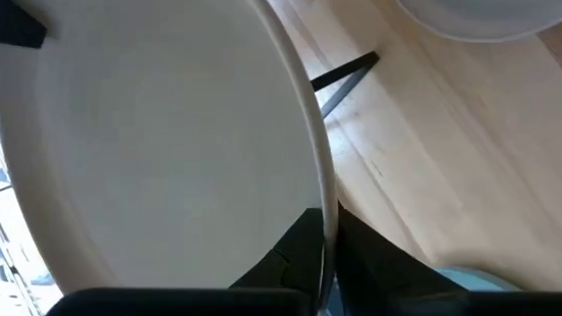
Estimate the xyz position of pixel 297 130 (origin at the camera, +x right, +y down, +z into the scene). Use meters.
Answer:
(0.005, -0.008, 0.101)

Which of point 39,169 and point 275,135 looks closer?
point 275,135

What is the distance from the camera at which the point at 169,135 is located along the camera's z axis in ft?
0.476

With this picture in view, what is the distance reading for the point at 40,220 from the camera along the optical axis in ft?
0.619

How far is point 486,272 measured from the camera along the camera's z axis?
32.2 centimetres

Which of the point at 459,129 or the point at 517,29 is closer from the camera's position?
the point at 517,29

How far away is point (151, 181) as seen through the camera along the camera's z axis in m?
0.159

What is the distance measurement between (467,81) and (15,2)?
11.63 inches

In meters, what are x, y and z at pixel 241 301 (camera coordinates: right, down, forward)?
(-0.004, 0.015, 0.035)

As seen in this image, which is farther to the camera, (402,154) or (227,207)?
(402,154)

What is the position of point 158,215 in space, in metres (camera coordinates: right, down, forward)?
(-0.058, 0.028, 0.160)

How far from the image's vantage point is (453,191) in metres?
0.321

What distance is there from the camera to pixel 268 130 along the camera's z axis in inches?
4.40

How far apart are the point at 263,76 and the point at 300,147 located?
2.5cm

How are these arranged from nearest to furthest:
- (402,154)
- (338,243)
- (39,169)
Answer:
(338,243) < (39,169) < (402,154)

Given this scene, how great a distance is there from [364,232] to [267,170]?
4.5 centimetres

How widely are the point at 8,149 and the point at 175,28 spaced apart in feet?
0.432

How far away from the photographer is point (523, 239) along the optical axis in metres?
0.279

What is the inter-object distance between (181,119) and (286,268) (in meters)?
0.092

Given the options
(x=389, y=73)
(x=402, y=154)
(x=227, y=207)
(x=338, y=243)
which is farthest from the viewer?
(x=402, y=154)

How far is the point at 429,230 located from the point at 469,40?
21.7cm

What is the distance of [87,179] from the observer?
18.1cm

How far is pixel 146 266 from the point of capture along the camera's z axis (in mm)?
169
